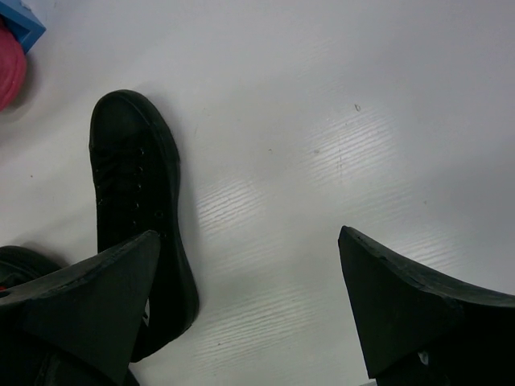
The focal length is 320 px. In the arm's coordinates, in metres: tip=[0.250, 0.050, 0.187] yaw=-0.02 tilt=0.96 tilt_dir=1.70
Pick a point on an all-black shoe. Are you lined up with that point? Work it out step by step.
All-black shoe: pixel (133, 149)
Spot straight below the gripper: (291, 226)
Offset right in the picture ≈ -0.145 m
Offset up in the picture ≈ 0.075 m
Picture right, in the arm's axes = (cos(yaw), sin(yaw)) = (cos(-0.02), sin(-0.02)) = (1.000, -0.020)
Picture up, in the arm's axes = (-sin(yaw), cos(yaw)) = (0.020, 1.000)
Move = offset right × picture right + offset up × picture up = -0.145 × (1.000, -0.020) + 0.075 × (0.020, 1.000) = (-0.143, 0.078) m
New position = tip + move = (0.250, 0.050) + (-0.143, 0.078) = (0.107, 0.128) m
Length of the move = √((-0.143)² + 0.078²) = 0.163 m
Lined up (within 0.02 m)? 0.163 ≥ 0.02, so no
